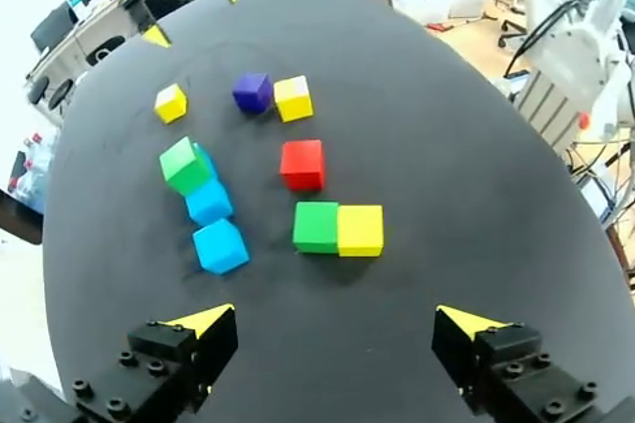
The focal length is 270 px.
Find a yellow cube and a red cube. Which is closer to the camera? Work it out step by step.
Yellow cube: at (361, 231), depth ≈ 18.6 cm
Red cube: at (302, 158), depth ≈ 21.2 cm
Comparison: 18.6 < 21.2
Answer: yellow cube
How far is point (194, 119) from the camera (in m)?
0.285
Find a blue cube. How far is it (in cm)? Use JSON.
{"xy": [219, 242], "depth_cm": 19.0}
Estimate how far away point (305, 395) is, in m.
0.169
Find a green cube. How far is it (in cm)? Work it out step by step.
Location: (314, 233)
Opposite edges: (294, 226), (336, 228)
Apparent size = √((336 - 294)² + (228 - 226)²) = 42 px
Actual size ≈ 2.9 cm
Distance from the camera = focal length · actual size / apparent size = 270 · 2.9 / 42 = 18.6 cm
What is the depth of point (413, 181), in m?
0.229
